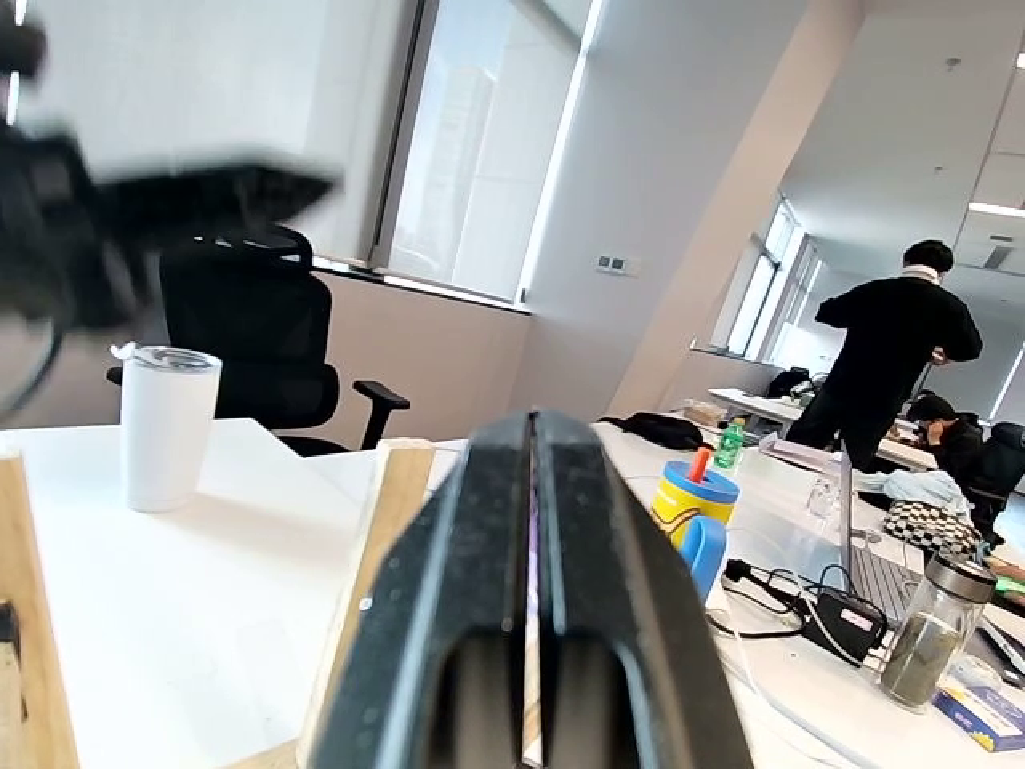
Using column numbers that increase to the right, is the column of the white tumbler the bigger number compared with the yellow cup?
no
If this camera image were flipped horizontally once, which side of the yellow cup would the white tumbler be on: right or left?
right
